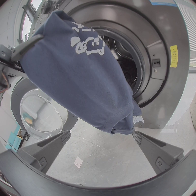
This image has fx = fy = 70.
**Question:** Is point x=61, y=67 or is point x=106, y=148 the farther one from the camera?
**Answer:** point x=106, y=148

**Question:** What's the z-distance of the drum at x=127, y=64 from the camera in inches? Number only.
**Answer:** 15.2

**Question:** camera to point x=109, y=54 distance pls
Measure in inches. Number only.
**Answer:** 3.4

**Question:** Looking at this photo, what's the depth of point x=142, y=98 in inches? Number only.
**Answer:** 8.8

